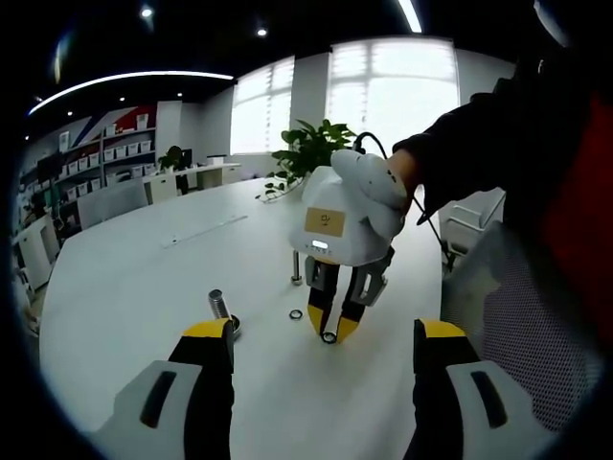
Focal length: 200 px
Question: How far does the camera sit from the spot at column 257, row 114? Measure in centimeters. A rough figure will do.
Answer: Roughly 325 cm

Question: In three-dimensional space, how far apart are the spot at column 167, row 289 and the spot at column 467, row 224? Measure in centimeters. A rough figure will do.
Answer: Roughly 148 cm

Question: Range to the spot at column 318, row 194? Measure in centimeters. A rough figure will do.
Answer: Roughly 12 cm

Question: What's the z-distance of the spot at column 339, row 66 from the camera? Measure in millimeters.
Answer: Roughly 2119 mm

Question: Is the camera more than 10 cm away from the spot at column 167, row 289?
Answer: Yes

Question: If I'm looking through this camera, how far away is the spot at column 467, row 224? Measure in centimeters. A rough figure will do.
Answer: Roughly 106 cm

